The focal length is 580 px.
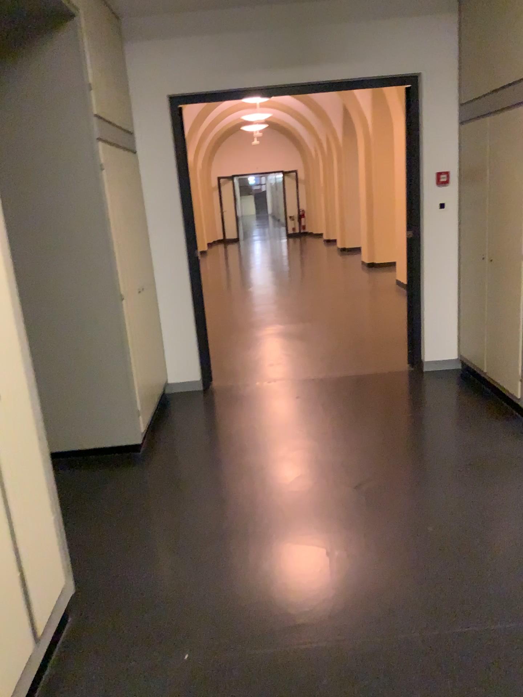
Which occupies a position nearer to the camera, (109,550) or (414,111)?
(109,550)

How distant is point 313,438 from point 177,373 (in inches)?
58.0

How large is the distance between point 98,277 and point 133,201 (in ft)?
3.58

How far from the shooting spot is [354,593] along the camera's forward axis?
2186 millimetres

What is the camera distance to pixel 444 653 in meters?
1.87

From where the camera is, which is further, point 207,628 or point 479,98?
point 479,98

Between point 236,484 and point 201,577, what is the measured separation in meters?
0.77

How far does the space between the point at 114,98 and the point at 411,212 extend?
2.29m

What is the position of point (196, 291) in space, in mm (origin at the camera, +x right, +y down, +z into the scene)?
(-508, -392, 4594)

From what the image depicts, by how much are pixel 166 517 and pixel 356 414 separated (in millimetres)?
1604

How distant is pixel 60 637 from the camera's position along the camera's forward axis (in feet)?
6.65

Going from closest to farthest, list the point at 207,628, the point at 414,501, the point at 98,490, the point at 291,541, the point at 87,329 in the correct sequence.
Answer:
1. the point at 207,628
2. the point at 291,541
3. the point at 414,501
4. the point at 98,490
5. the point at 87,329

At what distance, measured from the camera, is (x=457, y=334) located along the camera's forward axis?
432cm

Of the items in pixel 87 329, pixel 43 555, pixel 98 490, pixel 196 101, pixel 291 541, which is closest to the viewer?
pixel 43 555

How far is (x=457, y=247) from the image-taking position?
13.8 ft

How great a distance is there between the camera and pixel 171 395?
180 inches

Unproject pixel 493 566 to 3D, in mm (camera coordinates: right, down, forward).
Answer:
(910, 882, 2270)

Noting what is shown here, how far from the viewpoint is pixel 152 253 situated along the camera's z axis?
4.29 meters

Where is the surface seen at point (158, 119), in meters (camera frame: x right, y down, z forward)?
(-0.74, -1.59, 4.18)

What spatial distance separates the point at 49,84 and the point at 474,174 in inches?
107

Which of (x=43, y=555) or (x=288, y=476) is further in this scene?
(x=288, y=476)

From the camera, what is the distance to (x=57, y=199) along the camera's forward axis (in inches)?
126

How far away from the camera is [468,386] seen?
430 cm
